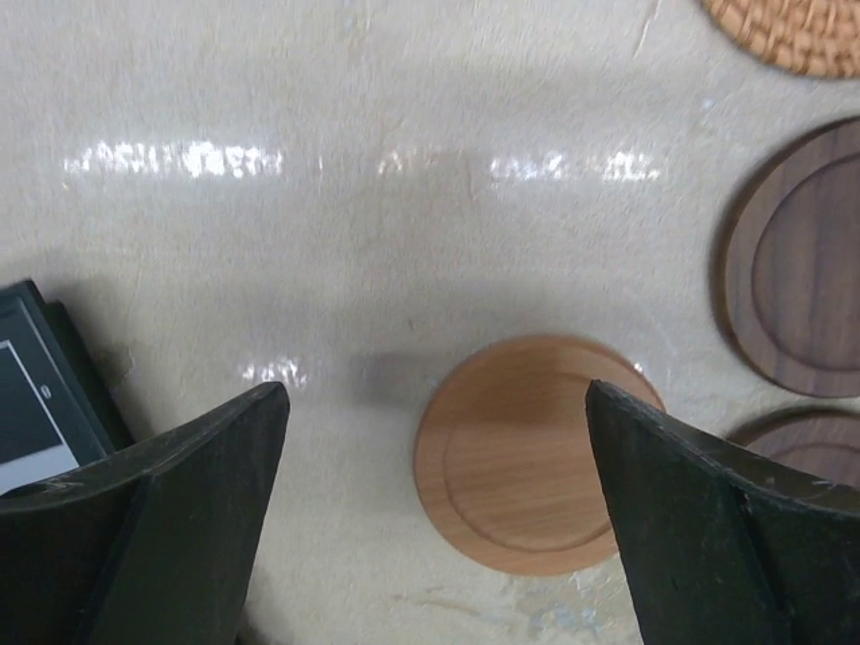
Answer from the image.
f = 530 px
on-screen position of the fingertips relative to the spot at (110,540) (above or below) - Above
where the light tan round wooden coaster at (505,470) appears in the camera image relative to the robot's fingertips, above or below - Below
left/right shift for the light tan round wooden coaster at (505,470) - Right by 2.4 centimeters
